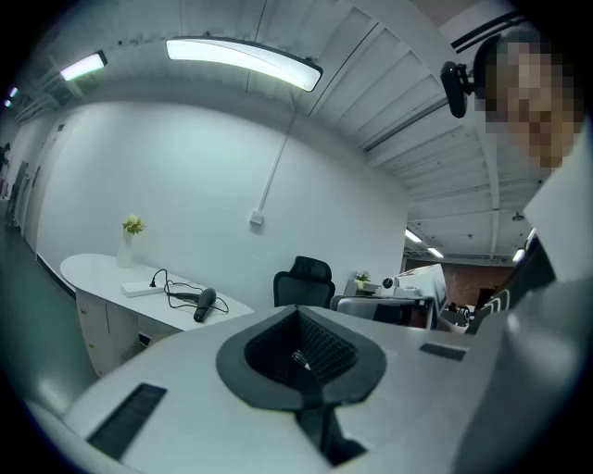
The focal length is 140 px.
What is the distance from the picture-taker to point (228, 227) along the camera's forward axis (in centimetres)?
98.9

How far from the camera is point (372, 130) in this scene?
3.977 ft

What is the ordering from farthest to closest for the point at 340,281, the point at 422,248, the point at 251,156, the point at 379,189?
1. the point at 422,248
2. the point at 379,189
3. the point at 340,281
4. the point at 251,156

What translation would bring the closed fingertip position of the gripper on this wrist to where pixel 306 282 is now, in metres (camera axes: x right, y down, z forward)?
(0.065, 0.299, 0.941)

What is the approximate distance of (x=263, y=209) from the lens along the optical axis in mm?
1085

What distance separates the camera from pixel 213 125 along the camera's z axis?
94.6cm

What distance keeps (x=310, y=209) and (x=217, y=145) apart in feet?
3.25

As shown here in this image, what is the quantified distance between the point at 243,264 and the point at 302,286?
1.582ft

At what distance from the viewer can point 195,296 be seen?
61.5 cm

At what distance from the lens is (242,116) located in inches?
40.73

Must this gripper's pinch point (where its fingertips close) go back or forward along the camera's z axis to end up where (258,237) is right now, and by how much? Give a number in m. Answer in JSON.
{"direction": "forward", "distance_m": 0.953}

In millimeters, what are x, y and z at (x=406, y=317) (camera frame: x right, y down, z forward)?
(122, 89, 120)

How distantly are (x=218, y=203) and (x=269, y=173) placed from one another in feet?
1.58

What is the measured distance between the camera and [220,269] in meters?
0.95

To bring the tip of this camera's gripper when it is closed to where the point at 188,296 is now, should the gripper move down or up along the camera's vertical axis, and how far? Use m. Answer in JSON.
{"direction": "down", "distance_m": 0.260}

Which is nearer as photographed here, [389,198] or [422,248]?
[389,198]

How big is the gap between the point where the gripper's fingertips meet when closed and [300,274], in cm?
95.8

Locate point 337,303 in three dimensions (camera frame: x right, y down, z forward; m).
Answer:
(0.041, 0.066, 0.130)

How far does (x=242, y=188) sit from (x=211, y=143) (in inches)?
19.85

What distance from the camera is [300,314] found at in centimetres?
10.2

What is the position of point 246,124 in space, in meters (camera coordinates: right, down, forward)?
(-0.462, -1.051, 1.049)

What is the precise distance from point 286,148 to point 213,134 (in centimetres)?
67.2

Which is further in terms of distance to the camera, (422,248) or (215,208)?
(422,248)

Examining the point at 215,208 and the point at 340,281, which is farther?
the point at 340,281

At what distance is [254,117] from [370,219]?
5.349ft

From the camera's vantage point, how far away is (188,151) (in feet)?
2.88

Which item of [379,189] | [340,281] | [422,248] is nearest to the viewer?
[340,281]
